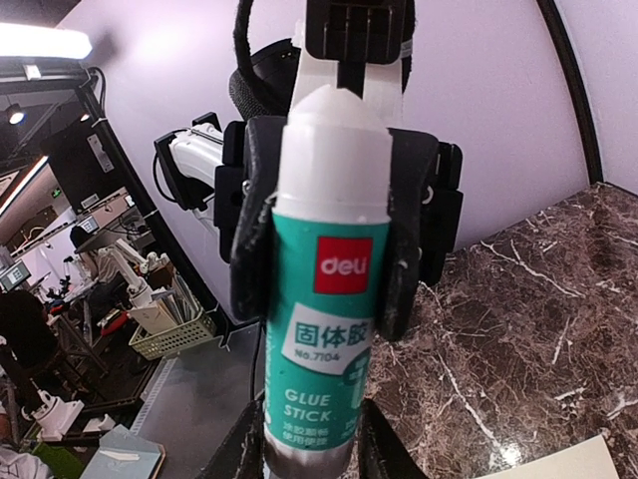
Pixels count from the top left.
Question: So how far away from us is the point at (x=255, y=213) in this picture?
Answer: Approximately 2.6 in.

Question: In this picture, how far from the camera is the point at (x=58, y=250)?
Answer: Approximately 121.5 in.

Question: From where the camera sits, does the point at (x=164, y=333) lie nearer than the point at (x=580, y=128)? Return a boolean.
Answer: False

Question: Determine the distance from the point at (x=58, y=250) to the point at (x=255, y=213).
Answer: Approximately 161.6 in.

